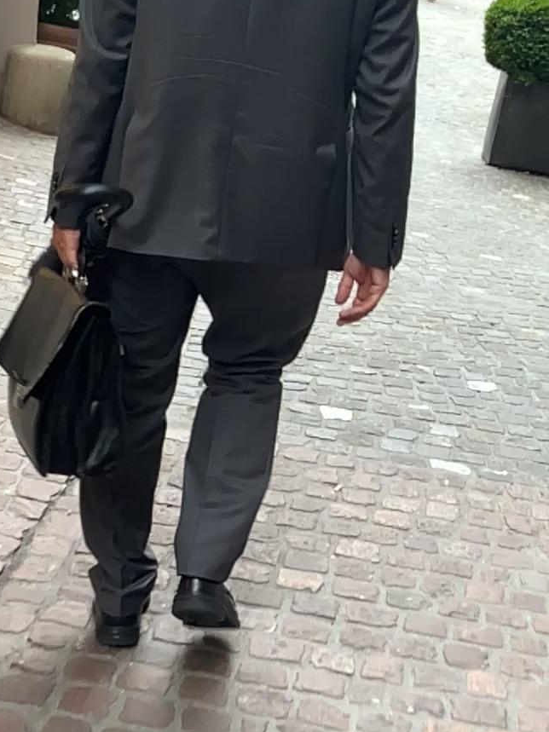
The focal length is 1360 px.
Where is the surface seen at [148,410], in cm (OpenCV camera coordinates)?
(-20, 7, 223)

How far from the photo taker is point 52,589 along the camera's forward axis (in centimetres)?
270

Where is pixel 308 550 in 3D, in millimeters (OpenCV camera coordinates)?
(77, 421, 3074)

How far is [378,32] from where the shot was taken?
2091 millimetres

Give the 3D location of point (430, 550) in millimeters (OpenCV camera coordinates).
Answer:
(364, 433, 3150)

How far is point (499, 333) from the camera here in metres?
4.86

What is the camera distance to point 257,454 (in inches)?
93.7

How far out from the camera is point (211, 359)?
94.2 inches

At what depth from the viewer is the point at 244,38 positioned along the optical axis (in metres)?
2.07

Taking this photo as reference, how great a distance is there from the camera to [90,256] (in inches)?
88.9

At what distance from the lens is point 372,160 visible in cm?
217

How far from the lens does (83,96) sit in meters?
2.15
